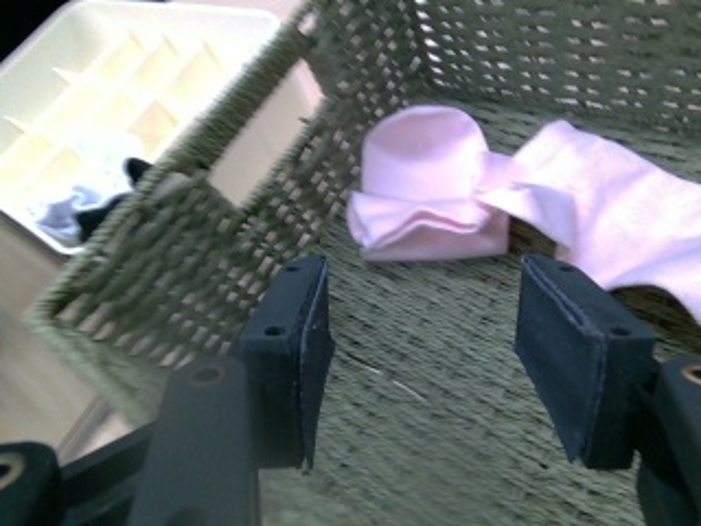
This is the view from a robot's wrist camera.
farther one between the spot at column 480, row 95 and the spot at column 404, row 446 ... spot at column 480, row 95
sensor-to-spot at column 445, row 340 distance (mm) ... 234
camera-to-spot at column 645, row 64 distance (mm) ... 228
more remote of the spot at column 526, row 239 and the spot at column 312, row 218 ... spot at column 312, row 218
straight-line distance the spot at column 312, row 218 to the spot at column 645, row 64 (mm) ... 194
